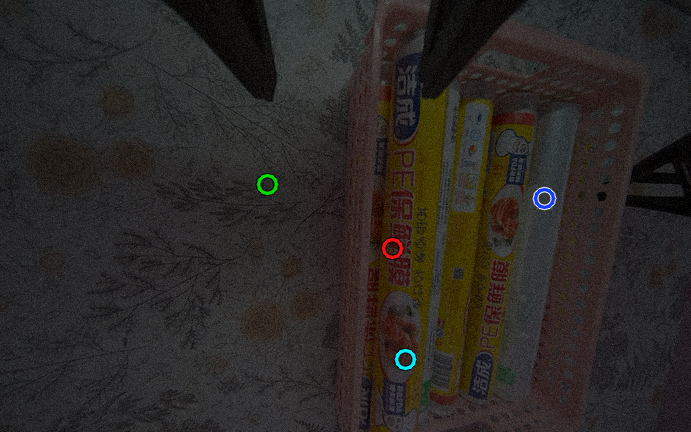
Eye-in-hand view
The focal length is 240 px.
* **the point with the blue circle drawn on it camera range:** 248 mm
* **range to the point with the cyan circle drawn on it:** 185 mm
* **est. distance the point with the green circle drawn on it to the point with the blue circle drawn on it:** 273 mm
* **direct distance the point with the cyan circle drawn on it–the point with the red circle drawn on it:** 79 mm
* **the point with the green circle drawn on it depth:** 210 mm
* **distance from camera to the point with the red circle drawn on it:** 184 mm
